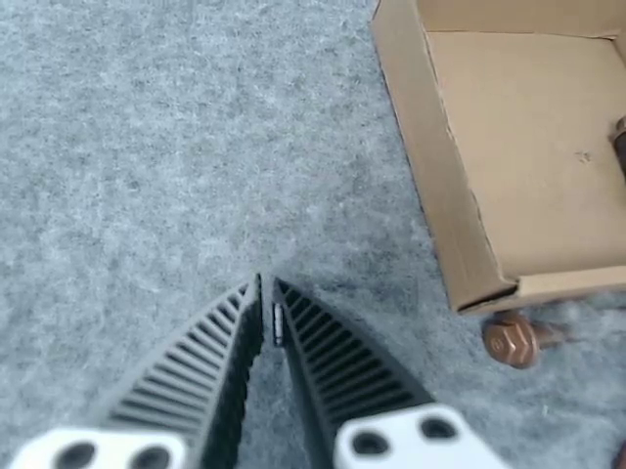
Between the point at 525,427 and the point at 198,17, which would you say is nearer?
the point at 525,427

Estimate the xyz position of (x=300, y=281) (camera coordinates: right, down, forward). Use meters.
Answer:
(-0.004, 0.017, 0.169)

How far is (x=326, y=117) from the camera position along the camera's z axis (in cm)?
20.5

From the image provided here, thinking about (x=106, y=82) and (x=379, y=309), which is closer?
(x=379, y=309)

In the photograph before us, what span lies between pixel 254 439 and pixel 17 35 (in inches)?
8.08

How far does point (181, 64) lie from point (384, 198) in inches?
4.48

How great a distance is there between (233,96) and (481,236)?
12.6 centimetres

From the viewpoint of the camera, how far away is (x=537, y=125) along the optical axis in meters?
0.219

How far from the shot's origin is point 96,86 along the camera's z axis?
0.641 feet

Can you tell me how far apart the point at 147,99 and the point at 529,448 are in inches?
8.08

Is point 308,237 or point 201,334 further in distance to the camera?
point 308,237

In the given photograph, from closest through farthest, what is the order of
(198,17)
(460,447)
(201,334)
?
(460,447) → (201,334) → (198,17)

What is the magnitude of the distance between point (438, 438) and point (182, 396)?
4.8cm

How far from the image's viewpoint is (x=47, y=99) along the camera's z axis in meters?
0.189

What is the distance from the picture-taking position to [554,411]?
0.161 m

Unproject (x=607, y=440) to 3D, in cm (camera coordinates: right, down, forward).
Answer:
(10.7, 7.4, 15.9)

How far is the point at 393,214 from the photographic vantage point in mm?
187

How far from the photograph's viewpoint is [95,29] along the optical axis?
209 mm

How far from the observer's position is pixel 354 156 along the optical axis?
0.198 m

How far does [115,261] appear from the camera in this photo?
0.533 ft

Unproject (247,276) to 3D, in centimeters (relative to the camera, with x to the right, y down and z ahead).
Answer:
(-2.4, 1.5, 16.7)

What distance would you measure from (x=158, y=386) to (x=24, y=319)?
0.296 feet

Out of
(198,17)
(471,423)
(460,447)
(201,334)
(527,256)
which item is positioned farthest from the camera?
(198,17)
